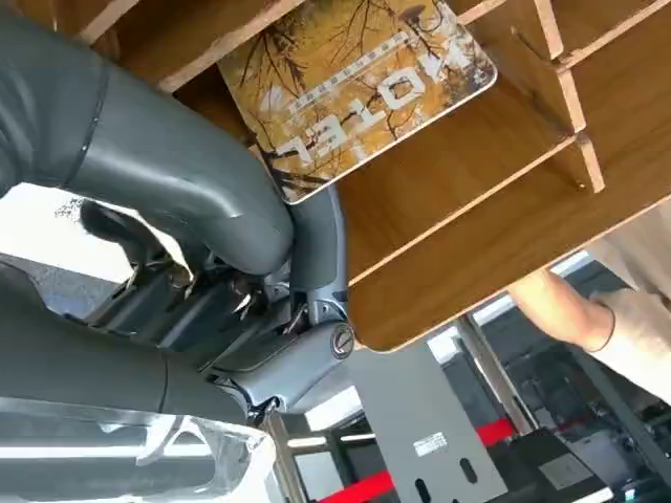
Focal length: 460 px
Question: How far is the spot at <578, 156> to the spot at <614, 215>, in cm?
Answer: 2.7 cm.

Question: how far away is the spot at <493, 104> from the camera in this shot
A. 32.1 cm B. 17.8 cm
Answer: B

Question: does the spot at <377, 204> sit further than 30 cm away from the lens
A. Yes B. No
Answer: B

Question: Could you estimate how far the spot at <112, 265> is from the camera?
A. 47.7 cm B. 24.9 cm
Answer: B

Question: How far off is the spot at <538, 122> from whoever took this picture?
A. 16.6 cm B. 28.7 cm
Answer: A

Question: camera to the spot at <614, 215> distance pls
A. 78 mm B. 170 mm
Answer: B

